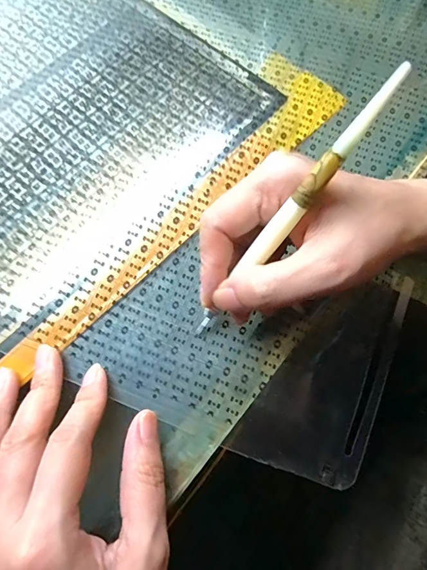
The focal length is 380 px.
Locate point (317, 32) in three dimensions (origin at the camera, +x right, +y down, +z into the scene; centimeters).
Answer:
(7.6, -18.5, 27.6)

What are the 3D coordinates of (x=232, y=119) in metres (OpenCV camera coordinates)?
(0.012, -0.109, 0.247)

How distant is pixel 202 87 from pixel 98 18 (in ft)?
0.351

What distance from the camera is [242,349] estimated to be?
204 millimetres

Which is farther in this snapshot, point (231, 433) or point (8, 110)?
point (8, 110)

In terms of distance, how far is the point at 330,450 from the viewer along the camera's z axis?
0.206 m

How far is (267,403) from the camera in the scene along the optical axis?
0.649ft

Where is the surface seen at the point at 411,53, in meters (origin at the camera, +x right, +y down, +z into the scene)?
(0.140, -0.164, 0.265)

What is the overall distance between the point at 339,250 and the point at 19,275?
0.175 m

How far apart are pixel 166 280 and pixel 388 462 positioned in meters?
0.237

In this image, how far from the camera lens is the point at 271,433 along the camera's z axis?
19.7cm

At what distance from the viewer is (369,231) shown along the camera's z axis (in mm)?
163

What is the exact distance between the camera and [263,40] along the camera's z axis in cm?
27.3

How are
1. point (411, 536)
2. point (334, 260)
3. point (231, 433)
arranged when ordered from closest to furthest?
point (334, 260) < point (231, 433) < point (411, 536)

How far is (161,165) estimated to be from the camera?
0.237m

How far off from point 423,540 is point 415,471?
46 millimetres

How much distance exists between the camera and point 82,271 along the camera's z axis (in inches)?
8.52

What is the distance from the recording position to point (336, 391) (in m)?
0.209

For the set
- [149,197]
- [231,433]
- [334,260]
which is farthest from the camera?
[149,197]

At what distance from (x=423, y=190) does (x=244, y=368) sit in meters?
0.127

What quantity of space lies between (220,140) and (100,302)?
12.8cm

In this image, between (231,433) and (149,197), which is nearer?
(231,433)

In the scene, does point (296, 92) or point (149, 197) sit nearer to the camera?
point (149, 197)
